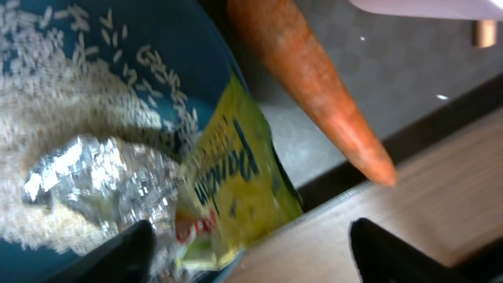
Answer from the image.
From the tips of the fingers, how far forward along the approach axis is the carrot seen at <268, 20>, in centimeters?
Around 5.0 cm to go.
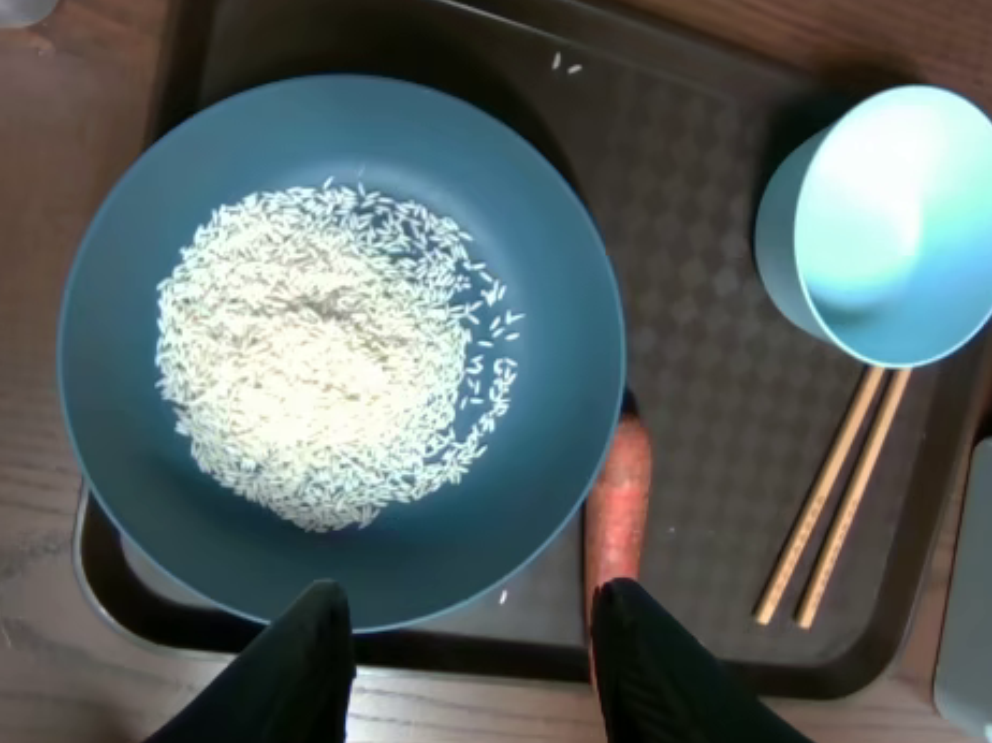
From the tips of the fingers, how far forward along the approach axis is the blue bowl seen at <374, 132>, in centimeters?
Around 20.9 cm to go.
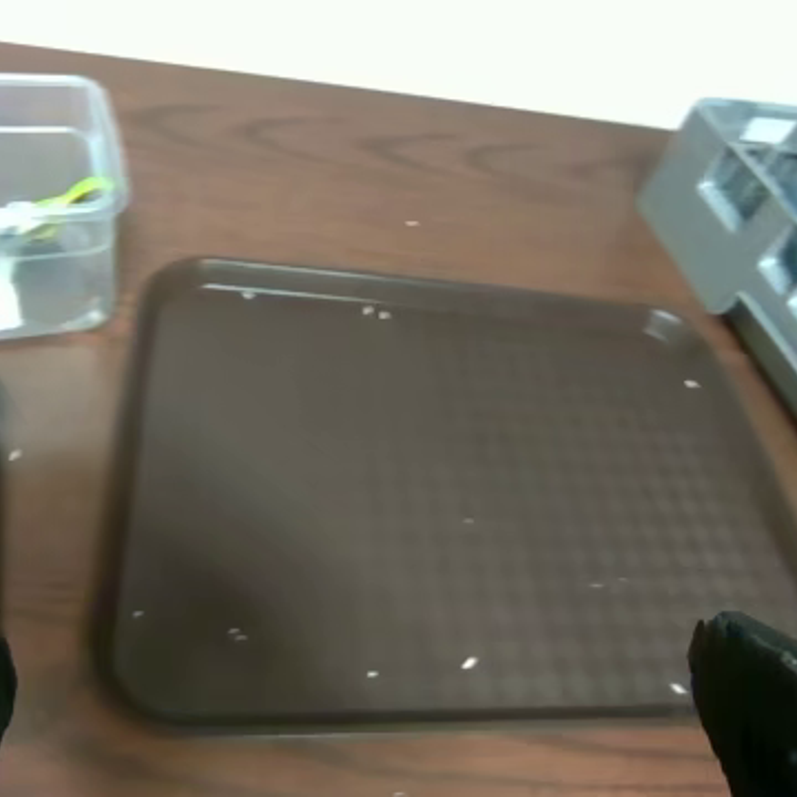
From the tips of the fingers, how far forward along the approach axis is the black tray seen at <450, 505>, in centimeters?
Around 27.3 cm to go.
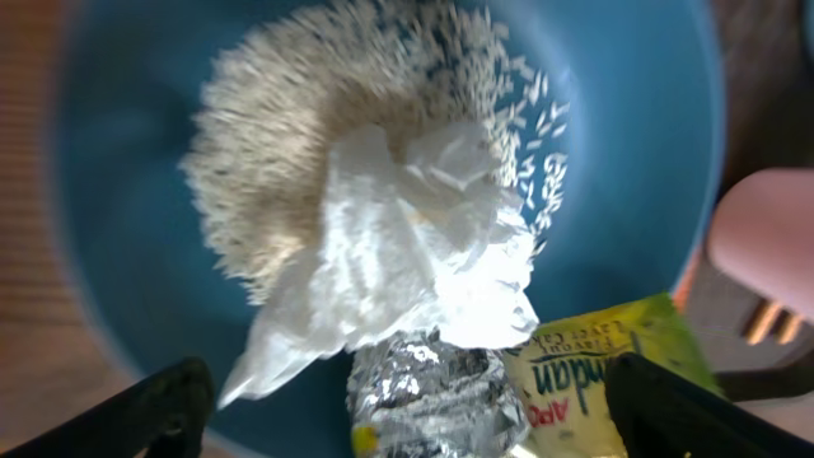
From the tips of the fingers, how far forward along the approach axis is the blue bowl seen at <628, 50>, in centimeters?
Around 9.8 cm to go.
